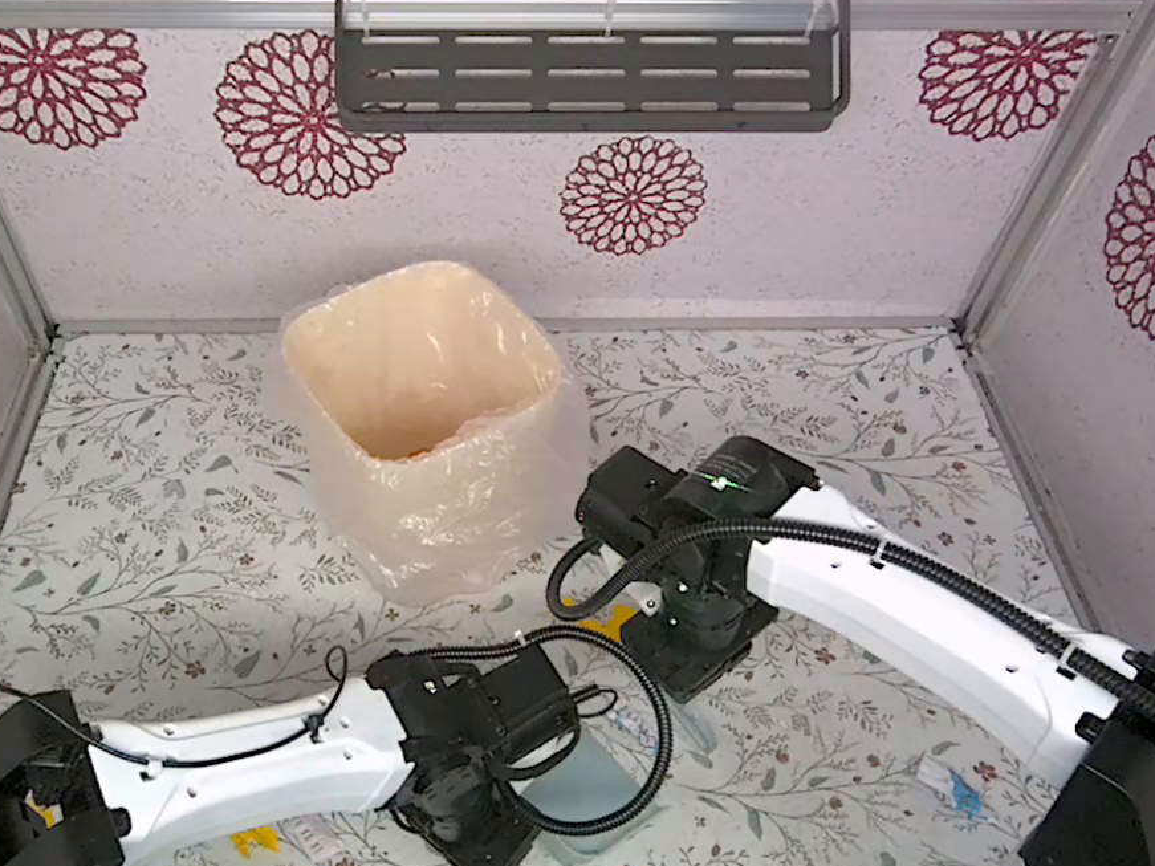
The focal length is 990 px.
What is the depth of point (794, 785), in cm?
88.0
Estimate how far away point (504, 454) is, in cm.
78.7
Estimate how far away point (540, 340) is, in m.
0.865
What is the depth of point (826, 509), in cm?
54.7
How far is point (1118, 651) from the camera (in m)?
0.464
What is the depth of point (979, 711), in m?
0.488
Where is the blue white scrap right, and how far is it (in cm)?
(943, 779), 86.9 cm
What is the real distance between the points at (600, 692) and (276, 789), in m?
0.317
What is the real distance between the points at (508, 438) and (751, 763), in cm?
38.7
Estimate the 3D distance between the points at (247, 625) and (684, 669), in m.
0.468
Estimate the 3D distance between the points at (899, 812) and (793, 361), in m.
0.541
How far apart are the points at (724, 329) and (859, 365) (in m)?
0.167
